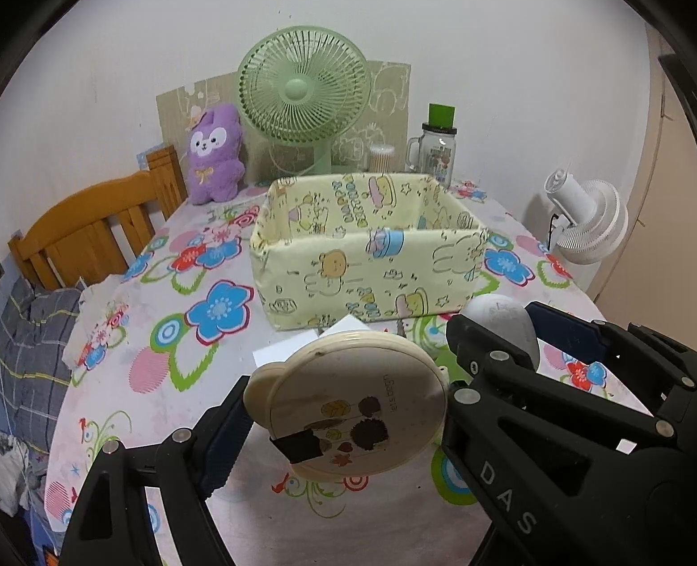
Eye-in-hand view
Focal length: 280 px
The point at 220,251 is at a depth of 375 millimetres.
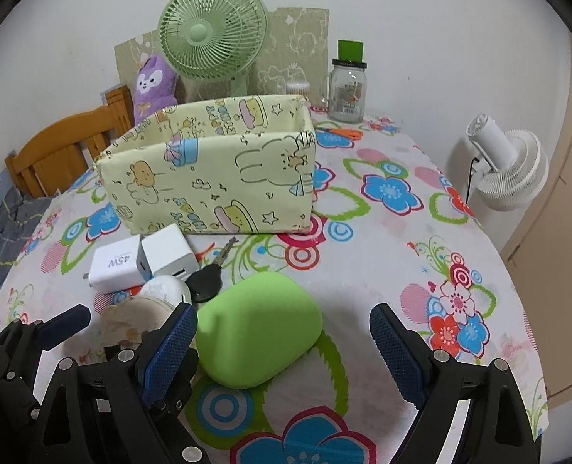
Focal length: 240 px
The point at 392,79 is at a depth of 498 millimetres.
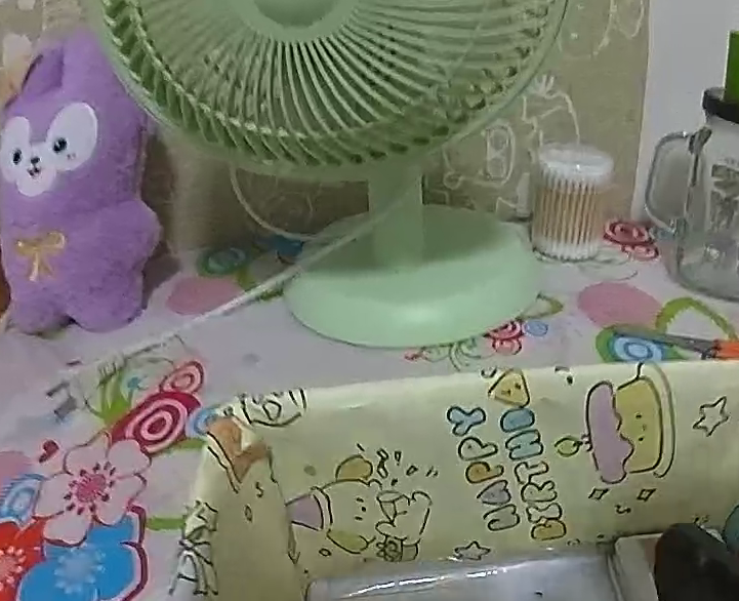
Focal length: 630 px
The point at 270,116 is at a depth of 279 millimetres.
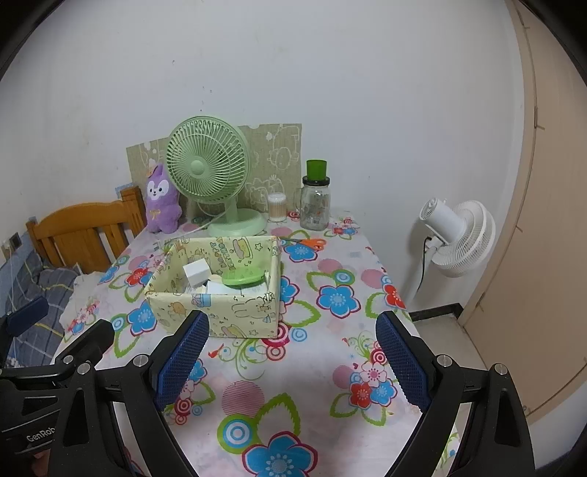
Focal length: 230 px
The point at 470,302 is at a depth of 1025 millimetres.
